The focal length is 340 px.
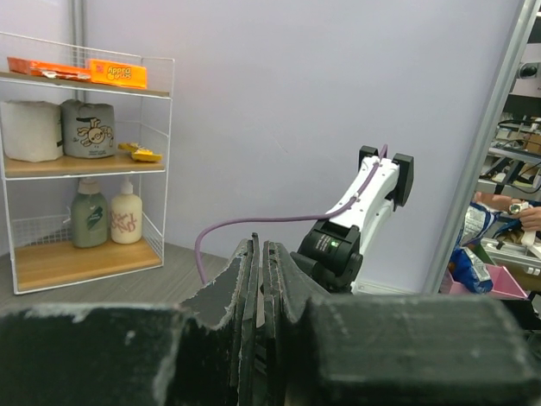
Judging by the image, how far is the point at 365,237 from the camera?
562 millimetres

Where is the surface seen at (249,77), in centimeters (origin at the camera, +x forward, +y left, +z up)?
(81.3, 5.0, 30.1)

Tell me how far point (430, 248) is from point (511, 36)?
1.563 feet

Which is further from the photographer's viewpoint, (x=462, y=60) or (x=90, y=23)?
(x=90, y=23)

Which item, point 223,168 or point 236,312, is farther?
point 223,168

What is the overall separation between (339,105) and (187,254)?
0.543 meters

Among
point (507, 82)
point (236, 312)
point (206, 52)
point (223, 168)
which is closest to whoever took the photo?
point (236, 312)

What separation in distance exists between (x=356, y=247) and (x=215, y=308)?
42.0cm

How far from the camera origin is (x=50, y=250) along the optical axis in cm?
80.6

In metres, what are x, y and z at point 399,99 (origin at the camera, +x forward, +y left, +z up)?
(0.752, -0.288, 0.229)

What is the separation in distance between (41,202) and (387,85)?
88.3 centimetres

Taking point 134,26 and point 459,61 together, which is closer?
point 459,61

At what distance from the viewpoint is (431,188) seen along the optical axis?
0.790 m

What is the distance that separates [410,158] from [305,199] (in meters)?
0.329

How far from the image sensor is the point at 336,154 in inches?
32.24

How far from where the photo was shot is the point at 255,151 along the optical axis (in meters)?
0.862

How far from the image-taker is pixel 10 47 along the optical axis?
2.300 feet

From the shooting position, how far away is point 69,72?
1.988ft

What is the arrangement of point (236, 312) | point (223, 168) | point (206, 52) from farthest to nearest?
point (223, 168)
point (206, 52)
point (236, 312)

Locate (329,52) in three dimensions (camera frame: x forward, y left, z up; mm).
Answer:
(758, -131, 337)

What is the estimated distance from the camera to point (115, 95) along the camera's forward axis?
0.861 meters

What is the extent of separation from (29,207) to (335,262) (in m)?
0.777

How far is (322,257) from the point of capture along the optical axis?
45.9cm
